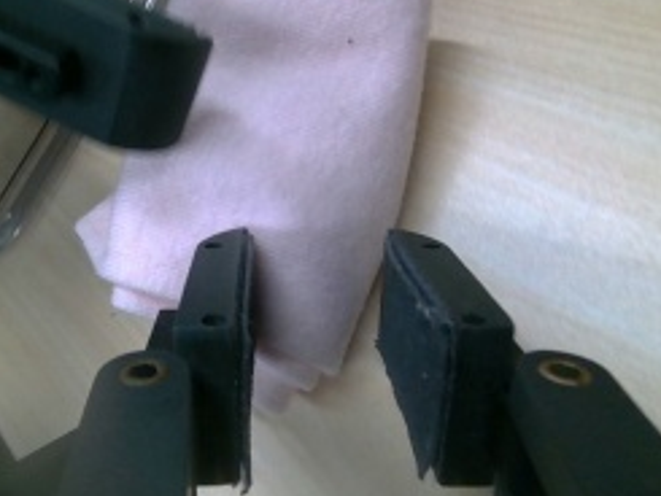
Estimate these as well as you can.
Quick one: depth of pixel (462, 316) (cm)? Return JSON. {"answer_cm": 7.0}
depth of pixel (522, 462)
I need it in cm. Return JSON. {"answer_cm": 6.6}
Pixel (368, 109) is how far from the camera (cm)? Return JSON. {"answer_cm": 10.6}
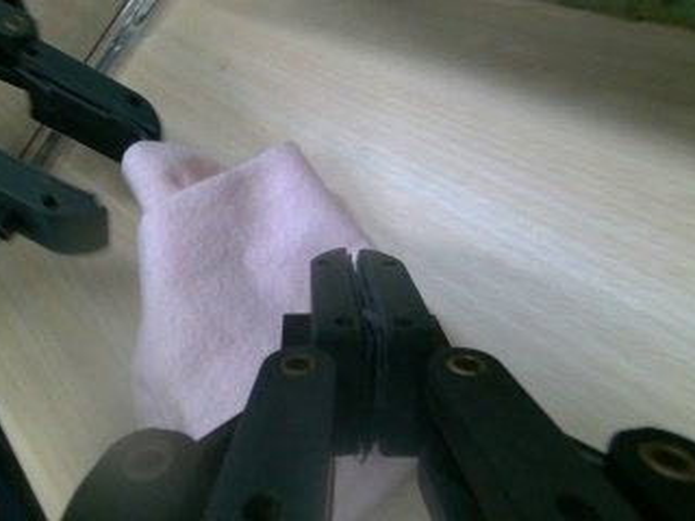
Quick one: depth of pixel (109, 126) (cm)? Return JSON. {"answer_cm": 12.7}
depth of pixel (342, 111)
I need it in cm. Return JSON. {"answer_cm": 13.8}
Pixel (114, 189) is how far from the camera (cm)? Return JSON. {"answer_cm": 17.1}
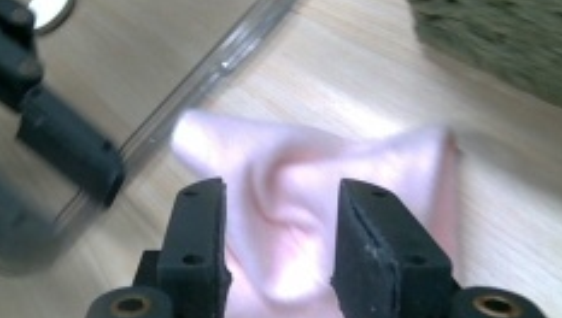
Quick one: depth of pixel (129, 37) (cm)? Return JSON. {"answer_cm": 25.8}
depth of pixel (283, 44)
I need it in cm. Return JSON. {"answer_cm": 21.3}
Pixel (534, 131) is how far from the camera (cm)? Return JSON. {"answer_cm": 15.5}
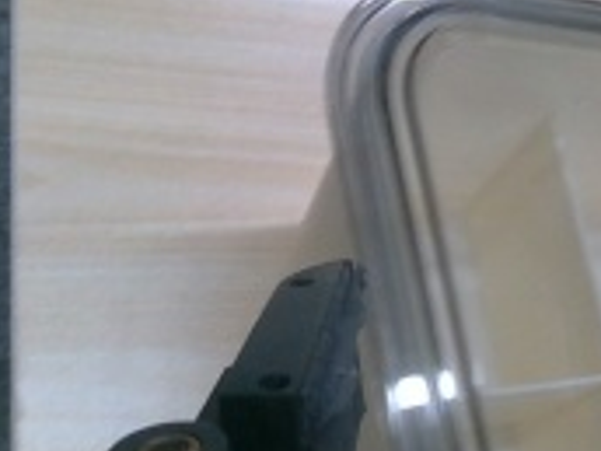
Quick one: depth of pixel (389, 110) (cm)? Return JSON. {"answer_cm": 11.0}
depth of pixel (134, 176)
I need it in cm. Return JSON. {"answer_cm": 19.5}
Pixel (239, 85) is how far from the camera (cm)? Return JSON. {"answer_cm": 21.4}
